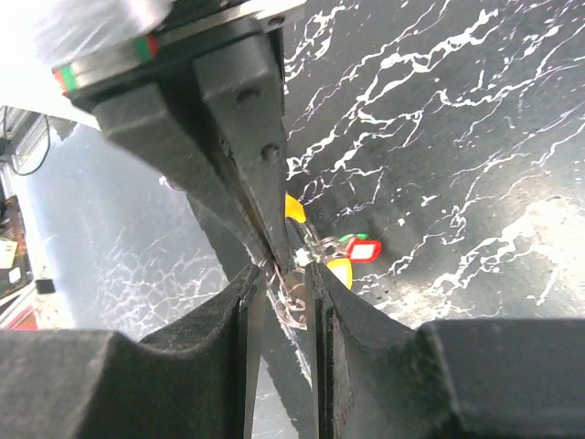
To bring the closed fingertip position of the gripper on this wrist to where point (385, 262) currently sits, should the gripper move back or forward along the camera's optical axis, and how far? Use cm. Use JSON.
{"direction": "forward", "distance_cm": 23.3}

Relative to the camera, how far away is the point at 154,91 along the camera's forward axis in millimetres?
102

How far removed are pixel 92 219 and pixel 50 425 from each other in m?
0.702

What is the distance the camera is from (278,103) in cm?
11.6

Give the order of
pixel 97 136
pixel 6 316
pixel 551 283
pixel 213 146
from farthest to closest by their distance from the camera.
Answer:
pixel 6 316 → pixel 97 136 → pixel 551 283 → pixel 213 146

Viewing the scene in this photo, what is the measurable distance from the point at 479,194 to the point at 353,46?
222 mm

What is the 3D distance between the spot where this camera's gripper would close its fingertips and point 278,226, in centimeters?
2.4

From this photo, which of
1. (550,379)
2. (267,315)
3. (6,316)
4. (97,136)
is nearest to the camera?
(550,379)

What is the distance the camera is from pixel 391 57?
0.394 meters

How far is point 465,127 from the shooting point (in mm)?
353

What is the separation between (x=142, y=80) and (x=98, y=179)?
622mm

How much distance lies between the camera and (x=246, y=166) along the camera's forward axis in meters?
0.140

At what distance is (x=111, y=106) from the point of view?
4.03 inches

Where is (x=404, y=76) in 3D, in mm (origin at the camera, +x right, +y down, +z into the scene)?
(120, -158, 386)

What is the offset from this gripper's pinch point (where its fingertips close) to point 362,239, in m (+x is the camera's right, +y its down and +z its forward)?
(0.082, 0.001, 0.237)

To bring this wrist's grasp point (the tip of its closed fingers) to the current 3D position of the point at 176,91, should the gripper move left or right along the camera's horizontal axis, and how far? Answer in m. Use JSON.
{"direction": "left", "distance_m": 0.029}

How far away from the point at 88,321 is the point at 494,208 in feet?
2.150

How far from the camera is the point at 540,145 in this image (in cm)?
32.2

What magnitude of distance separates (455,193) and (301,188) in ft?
0.569

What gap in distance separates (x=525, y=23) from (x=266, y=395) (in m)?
0.485

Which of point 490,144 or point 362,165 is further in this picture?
point 362,165

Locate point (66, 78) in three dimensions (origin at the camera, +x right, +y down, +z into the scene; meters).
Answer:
(-0.064, -0.040, 0.100)

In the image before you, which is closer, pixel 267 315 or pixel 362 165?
pixel 362 165

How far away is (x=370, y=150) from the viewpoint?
15.70 inches

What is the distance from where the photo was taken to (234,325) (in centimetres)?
9.1

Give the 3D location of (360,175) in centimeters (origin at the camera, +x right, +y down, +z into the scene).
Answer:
(7.5, -5.3, 40.3)

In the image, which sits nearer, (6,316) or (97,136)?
(97,136)
